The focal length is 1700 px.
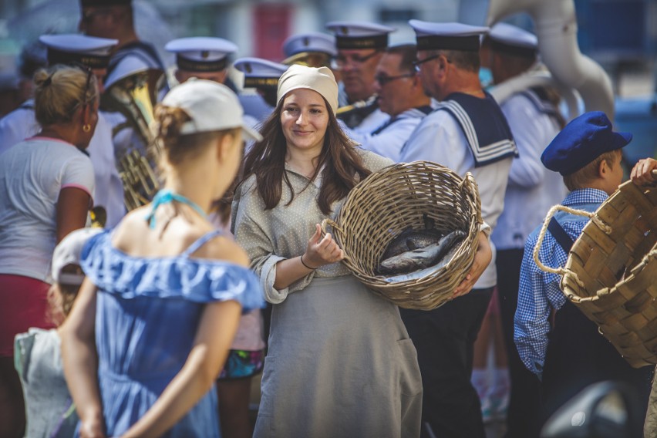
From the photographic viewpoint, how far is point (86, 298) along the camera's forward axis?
4.66 m

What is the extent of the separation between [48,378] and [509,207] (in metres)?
5.23

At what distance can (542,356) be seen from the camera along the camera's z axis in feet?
21.9

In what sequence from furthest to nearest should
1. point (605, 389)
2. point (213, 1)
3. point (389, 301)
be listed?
point (213, 1), point (389, 301), point (605, 389)

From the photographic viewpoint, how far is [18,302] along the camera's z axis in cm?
702

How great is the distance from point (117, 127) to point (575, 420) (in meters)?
6.42

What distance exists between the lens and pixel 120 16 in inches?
451

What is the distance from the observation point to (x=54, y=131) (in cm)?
713

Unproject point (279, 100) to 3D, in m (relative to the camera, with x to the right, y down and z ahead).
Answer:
(-0.19, -0.46, 6.56)

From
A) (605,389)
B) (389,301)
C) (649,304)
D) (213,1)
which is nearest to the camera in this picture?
(605,389)

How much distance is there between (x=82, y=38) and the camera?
9695 mm

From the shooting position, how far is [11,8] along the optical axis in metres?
39.1

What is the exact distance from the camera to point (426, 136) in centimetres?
806

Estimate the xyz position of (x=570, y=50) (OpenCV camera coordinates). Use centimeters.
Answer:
(142, -99, 995)

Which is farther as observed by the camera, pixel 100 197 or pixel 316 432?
pixel 100 197

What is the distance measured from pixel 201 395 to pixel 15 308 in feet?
9.59

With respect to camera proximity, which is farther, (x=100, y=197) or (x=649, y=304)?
(x=100, y=197)

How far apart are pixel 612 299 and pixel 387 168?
4.18 ft

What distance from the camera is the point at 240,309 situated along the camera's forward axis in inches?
170

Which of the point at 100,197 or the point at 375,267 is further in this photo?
the point at 100,197

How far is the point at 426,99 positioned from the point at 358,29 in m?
1.21

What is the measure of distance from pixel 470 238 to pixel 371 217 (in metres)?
0.71

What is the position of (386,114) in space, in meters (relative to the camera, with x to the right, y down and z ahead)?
(0.36, -0.65, 10.58)
